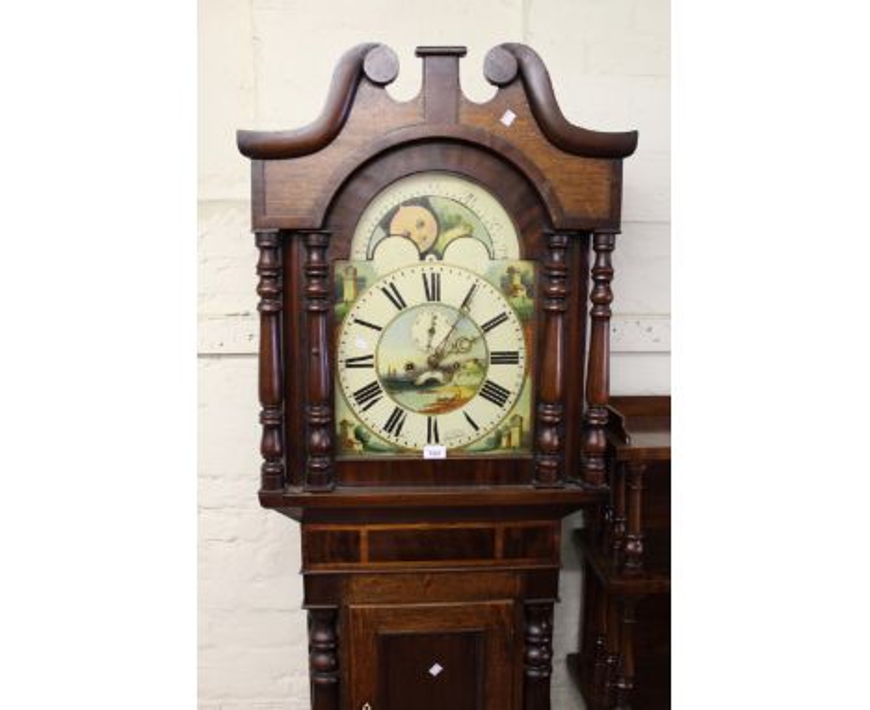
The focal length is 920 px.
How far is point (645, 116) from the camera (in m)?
1.960
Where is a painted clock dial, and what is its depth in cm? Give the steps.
Position in the image: (434, 324)
Edge pixels: (434, 171), (434, 443)
Apparent size = 443 − 171 = 272 px
Real size ≈ 47.9 cm
Distance from the camera = focal length × real size / apparent size = 920 × 47.9 / 272 = 162.0 cm
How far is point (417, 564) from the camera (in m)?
1.675
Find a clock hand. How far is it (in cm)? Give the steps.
Position in the image: (456, 322)
Edge pixels: (435, 361), (476, 285)
Apparent size = √((476 − 435)² + (361 − 285)²) = 86 px
Real size ≈ 15.3 cm
Distance from the camera = focal length × real size / apparent size = 920 × 15.3 / 86 = 163.7 cm
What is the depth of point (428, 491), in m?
1.630
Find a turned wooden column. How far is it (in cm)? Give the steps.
Position in the image: (270, 359)
Edge pixels: (270, 229), (272, 489)
Apparent size = √((272 − 270)² + (489 − 229)²) = 260 px
Real size ≈ 45.2 cm
Distance from the camera = focal length × real size / apparent size = 920 × 45.2 / 260 = 159.9 cm
